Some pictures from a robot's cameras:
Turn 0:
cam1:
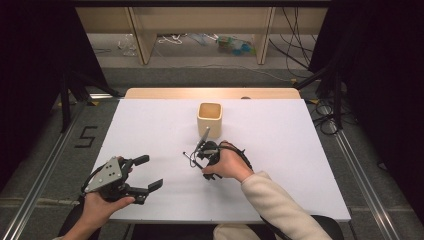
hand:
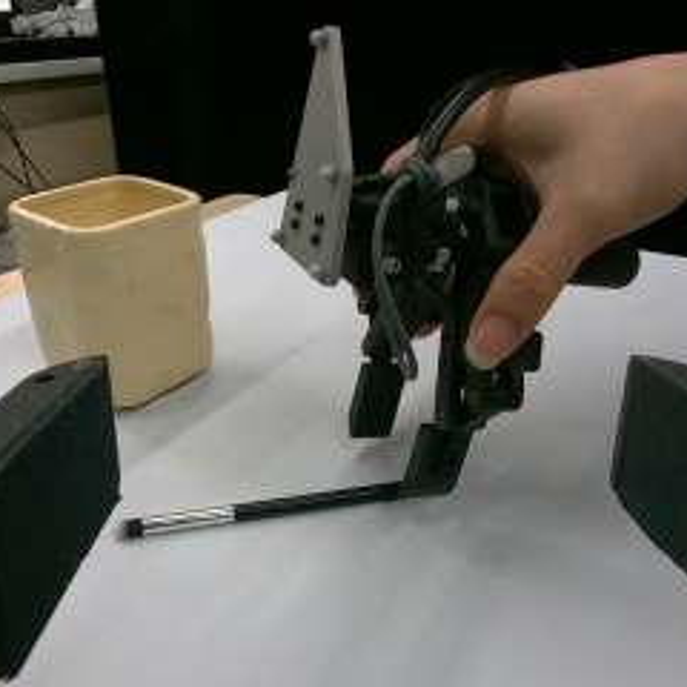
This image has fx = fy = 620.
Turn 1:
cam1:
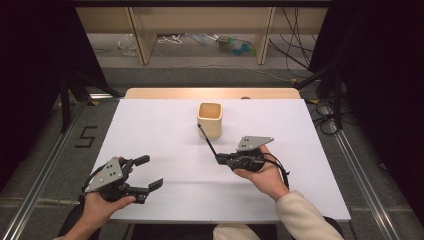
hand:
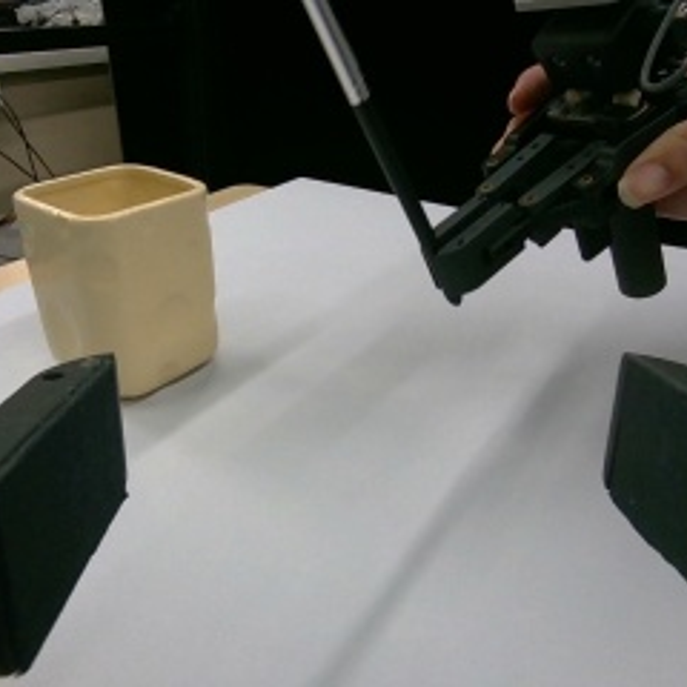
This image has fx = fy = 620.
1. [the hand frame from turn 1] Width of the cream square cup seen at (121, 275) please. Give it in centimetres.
10
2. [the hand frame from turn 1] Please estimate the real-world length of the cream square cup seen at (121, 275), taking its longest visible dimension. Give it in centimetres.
14
